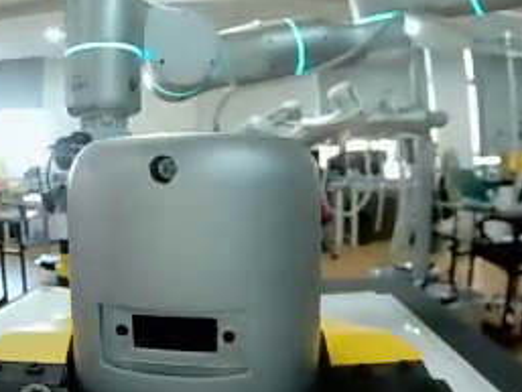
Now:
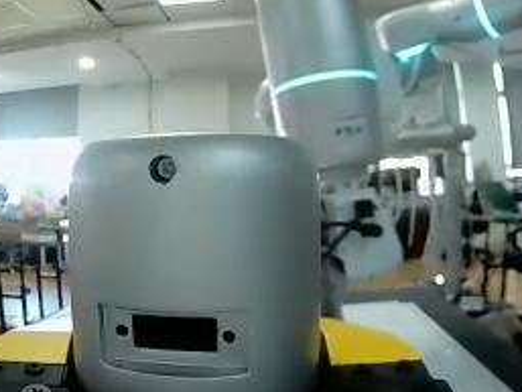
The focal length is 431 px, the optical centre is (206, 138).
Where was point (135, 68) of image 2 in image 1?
hidden
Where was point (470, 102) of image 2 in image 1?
[439, 88]
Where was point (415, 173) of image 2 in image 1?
[382, 156]
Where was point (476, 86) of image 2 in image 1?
[445, 73]
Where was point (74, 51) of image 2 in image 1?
[41, 23]
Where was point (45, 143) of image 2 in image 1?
[10, 115]
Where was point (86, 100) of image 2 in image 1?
[51, 73]
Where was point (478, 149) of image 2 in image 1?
[446, 135]
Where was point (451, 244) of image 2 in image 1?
[420, 230]
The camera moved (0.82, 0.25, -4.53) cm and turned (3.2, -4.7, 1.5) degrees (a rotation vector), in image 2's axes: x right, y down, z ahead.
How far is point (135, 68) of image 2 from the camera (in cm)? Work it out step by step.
Match in image 1: hidden, so can't triangulate
Estimated depth ≈ 504.9 cm
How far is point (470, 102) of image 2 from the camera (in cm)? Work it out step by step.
Match in image 1: (439, 88)
Lens distortion: too large to triangulate
Estimated depth ≈ 452.9 cm
